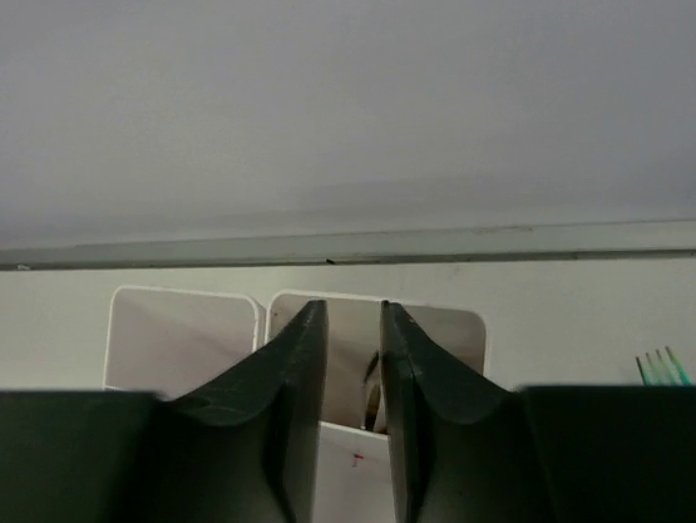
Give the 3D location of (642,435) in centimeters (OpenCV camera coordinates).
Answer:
(1.9, 1.1, 3.2)

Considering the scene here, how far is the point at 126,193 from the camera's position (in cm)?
40.8

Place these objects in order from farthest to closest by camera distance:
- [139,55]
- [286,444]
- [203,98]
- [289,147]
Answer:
[289,147] > [203,98] > [139,55] > [286,444]

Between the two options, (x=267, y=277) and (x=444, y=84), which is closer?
(x=444, y=84)

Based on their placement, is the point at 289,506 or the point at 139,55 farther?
the point at 139,55

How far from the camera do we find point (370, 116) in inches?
10.78

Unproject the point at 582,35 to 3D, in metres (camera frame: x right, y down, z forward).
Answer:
(0.100, -0.096, 0.204)

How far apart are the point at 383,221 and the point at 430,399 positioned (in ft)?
1.019

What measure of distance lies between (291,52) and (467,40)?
0.085 m

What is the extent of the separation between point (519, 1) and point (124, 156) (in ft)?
0.931

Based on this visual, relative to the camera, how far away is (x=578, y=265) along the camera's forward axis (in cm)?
31.0

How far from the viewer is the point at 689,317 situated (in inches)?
10.75

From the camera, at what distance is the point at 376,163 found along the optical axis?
0.314m

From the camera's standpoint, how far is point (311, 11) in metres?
0.218

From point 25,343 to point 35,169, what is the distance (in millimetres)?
176

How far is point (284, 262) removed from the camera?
420mm

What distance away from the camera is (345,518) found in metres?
0.287

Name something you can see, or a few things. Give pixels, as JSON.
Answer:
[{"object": "gold utensil", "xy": [373, 399]}]
